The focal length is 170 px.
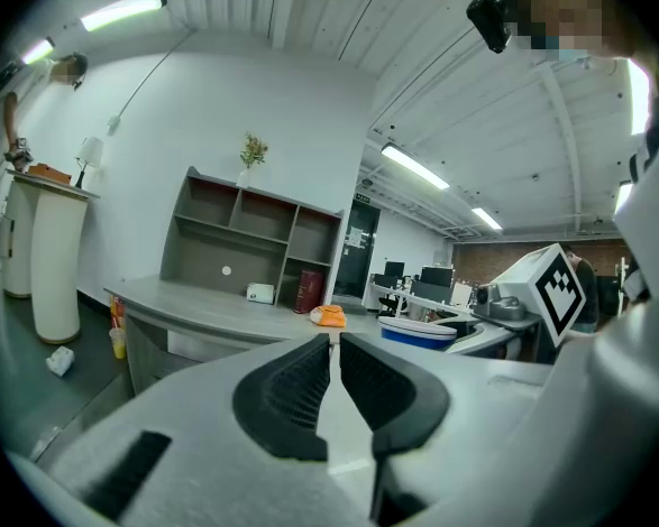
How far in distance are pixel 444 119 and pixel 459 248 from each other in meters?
4.477

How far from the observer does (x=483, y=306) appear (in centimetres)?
14.9

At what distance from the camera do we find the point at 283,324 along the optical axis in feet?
2.169

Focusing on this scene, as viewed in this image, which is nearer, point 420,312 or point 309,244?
point 309,244

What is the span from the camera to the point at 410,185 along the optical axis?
2.970m

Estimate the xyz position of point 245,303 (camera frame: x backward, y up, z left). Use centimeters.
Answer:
(-77.9, -20.0, 41.5)

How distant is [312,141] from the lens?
38.25 inches

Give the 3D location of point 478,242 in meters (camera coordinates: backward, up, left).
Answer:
(-4.010, 0.560, -4.379)

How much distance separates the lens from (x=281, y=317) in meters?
0.724

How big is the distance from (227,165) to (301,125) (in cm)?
56.3

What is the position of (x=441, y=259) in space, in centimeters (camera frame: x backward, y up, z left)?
(-468.6, 9.2, -346.3)

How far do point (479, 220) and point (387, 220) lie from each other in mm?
2406

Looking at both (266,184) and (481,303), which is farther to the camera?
(266,184)

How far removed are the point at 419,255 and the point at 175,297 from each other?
493.7cm

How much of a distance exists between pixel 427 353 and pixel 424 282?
3016mm

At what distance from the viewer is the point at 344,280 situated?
12.664 feet

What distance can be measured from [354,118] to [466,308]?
264.9 centimetres

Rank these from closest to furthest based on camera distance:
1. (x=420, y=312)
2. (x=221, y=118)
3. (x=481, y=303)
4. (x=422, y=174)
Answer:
1. (x=481, y=303)
2. (x=221, y=118)
3. (x=422, y=174)
4. (x=420, y=312)

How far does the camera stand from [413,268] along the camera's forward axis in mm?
4324

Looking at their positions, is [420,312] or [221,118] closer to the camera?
[221,118]

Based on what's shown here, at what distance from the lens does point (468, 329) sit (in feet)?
0.495

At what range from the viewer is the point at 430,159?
2.112 m

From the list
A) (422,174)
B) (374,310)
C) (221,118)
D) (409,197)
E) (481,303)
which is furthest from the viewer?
(374,310)
